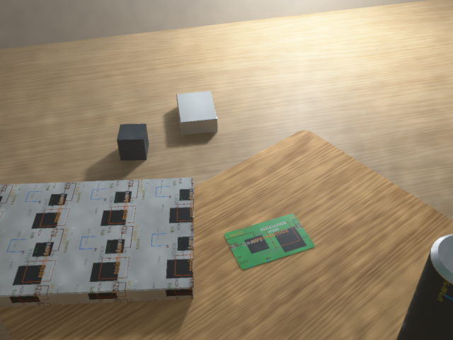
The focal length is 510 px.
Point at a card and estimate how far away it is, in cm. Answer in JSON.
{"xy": [268, 241], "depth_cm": 55.4}
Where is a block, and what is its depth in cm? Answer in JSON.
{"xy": [133, 142], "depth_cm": 64.4}
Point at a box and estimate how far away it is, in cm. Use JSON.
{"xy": [196, 112], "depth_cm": 70.6}
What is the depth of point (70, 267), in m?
0.508
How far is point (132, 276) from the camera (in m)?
0.499
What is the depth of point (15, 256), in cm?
52.0
